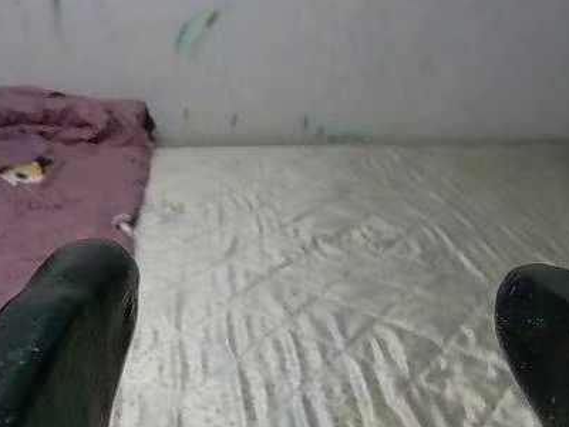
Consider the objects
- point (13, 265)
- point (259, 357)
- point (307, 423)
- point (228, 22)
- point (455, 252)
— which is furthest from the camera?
point (228, 22)

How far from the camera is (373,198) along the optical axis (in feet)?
3.856

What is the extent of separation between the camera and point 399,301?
825 mm

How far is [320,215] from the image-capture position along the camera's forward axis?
108.9cm

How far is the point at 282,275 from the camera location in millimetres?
881

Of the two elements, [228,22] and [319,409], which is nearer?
[319,409]

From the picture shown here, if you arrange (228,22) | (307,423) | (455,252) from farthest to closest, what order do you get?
1. (228,22)
2. (455,252)
3. (307,423)

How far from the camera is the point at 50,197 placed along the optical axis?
1051 millimetres

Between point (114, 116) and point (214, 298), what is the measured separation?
2.125 feet

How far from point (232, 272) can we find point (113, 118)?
0.592 metres

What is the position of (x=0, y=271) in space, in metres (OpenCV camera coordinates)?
(-0.400, 0.082, 0.814)

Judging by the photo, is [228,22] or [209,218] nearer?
[209,218]

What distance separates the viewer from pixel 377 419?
0.609 meters

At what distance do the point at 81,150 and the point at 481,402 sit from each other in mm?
966

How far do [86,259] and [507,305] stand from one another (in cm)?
7.0

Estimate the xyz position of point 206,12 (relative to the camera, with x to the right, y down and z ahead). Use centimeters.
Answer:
(-17.6, -45.4, 134.5)

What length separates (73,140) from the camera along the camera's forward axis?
128.8 cm

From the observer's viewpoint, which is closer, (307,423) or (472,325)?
(307,423)

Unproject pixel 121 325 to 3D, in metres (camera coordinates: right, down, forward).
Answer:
(-0.027, 0.018, 0.095)

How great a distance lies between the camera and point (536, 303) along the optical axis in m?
0.089

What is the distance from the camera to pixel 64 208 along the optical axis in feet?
3.310

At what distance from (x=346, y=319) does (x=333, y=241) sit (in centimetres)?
23.2

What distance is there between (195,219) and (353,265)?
30.7 cm
